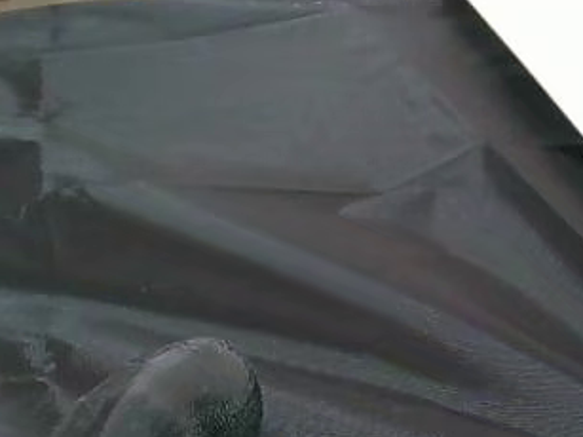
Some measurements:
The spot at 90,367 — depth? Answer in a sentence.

The spot at 90,367 sits about 22 centimeters away.

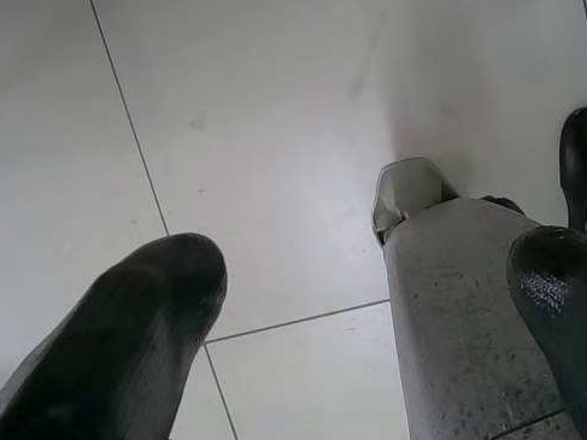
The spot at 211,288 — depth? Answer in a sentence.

The spot at 211,288 sits about 9 centimeters away.

